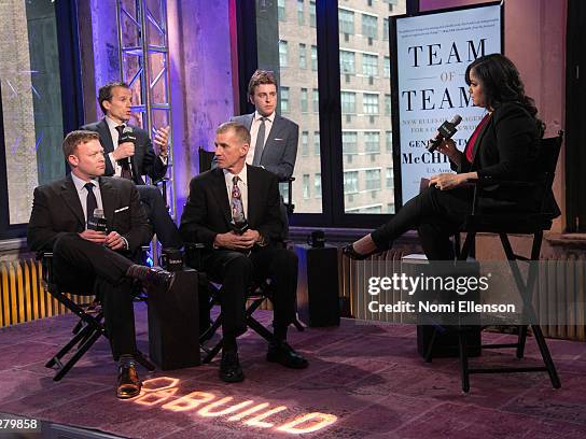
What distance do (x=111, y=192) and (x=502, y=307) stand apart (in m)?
2.51

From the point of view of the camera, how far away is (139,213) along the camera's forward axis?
421 cm

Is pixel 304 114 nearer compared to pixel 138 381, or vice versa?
pixel 138 381

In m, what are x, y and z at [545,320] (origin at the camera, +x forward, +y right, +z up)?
(4.64, 1.48, -0.59)

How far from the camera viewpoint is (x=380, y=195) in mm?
5833

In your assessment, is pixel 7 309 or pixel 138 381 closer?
pixel 138 381

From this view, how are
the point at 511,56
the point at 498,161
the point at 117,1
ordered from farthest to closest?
the point at 117,1 > the point at 511,56 > the point at 498,161

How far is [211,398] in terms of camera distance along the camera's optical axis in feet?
11.9

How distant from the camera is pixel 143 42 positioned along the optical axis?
19.7ft

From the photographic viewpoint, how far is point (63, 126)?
6.57 metres

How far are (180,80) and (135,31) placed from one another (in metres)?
0.55

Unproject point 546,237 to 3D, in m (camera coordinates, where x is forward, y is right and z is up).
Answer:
(4.75, 1.52, -0.11)

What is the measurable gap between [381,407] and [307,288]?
175cm

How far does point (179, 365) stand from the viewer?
13.7 feet

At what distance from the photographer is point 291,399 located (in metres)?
3.56

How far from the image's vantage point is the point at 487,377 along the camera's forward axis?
149 inches

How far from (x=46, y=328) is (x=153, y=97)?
2038 millimetres

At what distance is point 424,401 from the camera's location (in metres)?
3.45

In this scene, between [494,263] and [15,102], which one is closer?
[494,263]

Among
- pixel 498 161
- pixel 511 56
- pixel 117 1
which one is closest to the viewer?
pixel 498 161

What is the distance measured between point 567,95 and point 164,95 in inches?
124

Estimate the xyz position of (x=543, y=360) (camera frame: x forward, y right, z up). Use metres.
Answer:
(3.93, 1.24, -0.70)

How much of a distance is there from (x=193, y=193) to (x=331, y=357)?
115 cm
